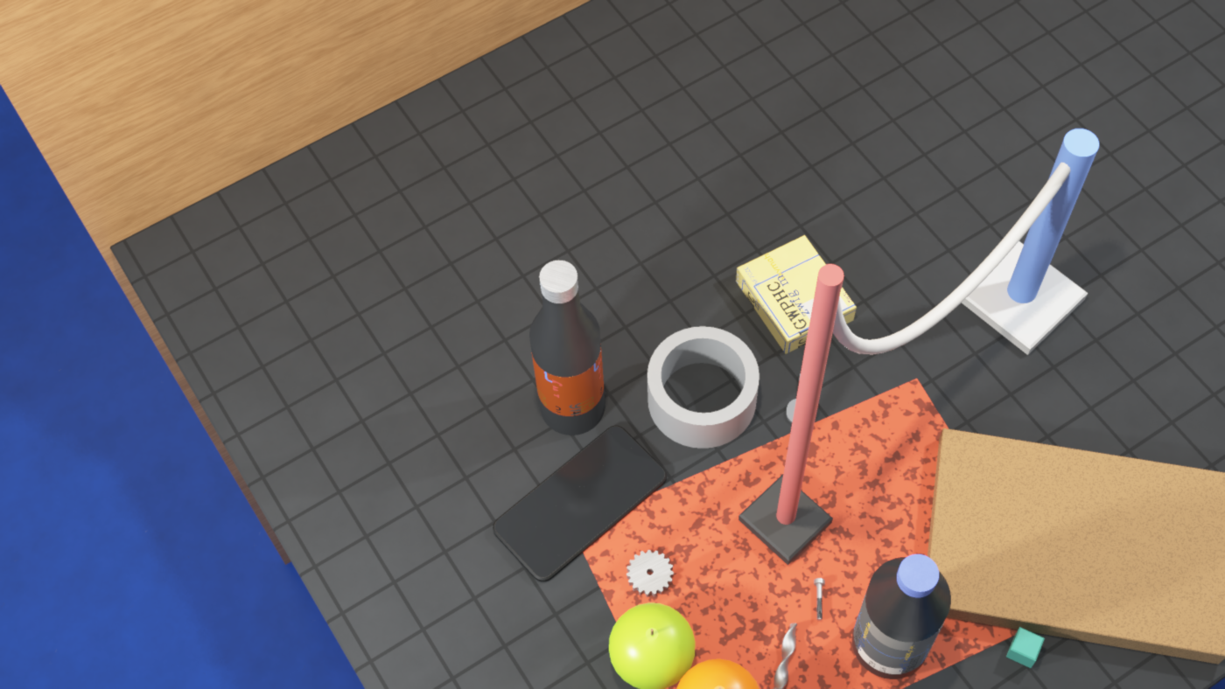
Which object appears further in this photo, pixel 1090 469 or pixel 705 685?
pixel 1090 469

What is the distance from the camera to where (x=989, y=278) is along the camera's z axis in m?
1.471

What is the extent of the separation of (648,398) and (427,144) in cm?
37.7

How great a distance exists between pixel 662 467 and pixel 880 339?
0.273m

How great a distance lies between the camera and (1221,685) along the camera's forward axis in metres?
2.167

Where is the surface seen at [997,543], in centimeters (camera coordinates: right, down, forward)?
(33.1, 17.1, 133.4)

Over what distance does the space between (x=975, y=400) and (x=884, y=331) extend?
0.106 meters

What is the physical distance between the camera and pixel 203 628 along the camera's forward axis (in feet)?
7.373

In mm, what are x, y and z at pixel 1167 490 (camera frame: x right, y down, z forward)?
(484, 128, 1353)

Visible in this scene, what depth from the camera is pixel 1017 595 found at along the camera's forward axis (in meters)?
1.311

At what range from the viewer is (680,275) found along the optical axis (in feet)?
4.919

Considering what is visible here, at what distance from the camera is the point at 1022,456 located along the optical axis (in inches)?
54.03

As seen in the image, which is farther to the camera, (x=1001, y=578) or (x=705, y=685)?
(x=1001, y=578)

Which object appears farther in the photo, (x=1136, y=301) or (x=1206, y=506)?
(x=1136, y=301)

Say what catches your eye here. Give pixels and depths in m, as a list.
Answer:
- bottle (567, 354): 1.292 m

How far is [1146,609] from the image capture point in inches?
51.26

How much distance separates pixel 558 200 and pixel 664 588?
0.420 meters

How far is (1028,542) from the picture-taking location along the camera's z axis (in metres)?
1.334
